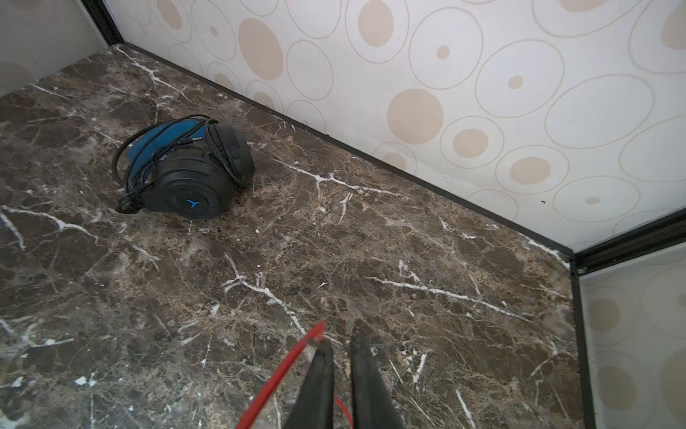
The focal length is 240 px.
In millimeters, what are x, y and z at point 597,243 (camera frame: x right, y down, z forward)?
(492, 57, 464)

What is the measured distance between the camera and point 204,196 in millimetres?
344

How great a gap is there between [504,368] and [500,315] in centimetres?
6.9

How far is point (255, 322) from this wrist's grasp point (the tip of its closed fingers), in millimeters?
280

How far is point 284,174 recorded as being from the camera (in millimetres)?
462

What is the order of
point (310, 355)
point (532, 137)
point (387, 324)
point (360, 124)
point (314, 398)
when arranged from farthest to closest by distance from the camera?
point (360, 124) > point (532, 137) > point (387, 324) > point (310, 355) > point (314, 398)

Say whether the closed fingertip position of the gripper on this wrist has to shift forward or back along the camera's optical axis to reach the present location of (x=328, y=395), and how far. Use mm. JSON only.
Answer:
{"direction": "back", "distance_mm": 29}

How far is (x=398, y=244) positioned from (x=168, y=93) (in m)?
0.571

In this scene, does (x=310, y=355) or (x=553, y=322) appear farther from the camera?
(x=553, y=322)

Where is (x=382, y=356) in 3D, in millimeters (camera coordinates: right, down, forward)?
(55, 187, 333)

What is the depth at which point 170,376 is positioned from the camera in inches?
11.39

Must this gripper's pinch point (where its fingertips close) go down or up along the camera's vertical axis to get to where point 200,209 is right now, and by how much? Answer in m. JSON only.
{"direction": "up", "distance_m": 0.053}

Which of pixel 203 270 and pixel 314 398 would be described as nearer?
pixel 314 398

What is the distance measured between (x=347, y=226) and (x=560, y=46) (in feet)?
1.193

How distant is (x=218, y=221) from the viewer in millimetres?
396

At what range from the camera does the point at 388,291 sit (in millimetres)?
380

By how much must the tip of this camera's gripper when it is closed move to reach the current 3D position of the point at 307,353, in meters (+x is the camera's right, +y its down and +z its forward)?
(-0.045, 0.127, 0.228)

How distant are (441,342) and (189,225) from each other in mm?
422

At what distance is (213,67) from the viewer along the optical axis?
0.569 m

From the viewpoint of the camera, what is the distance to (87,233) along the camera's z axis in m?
0.358

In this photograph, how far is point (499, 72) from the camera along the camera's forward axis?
346 millimetres

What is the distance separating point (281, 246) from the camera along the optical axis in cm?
39.0

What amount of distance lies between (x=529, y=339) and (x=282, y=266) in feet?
1.304

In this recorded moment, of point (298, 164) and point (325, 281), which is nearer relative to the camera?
point (325, 281)

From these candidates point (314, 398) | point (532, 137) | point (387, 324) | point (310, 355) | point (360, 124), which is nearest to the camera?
point (314, 398)

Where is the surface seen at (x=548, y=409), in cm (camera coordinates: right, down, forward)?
(28.2, 25.4, 32.9)

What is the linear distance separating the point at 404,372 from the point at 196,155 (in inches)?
15.73
